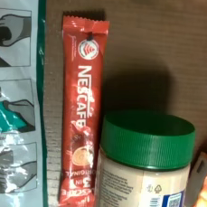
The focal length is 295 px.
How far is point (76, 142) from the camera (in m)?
0.228
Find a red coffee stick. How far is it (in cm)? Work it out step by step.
Position in the image: (80, 113)
Endpoints: (63, 112), (99, 113)
Span in the image = √((99 - 63)² + (113 - 112)²) = 36 px
Real span ≈ 2.7 cm
Depth = focal length · real span / span in the image = 295 · 2.7 / 36 = 22.1 cm
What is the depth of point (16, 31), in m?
0.198
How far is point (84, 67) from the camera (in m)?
0.213
